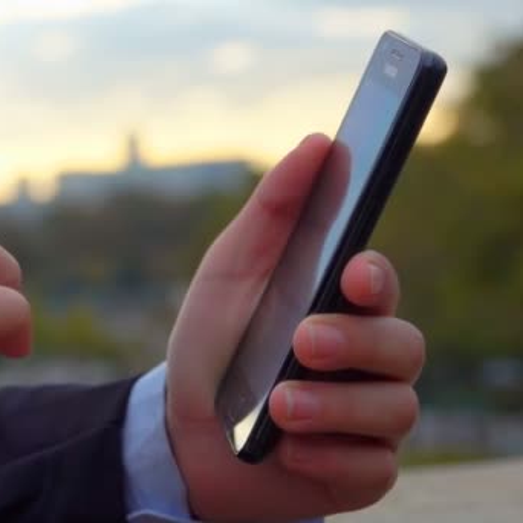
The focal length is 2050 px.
object length the smartphone: 12 cm
the smartphone observed depth: 55 cm
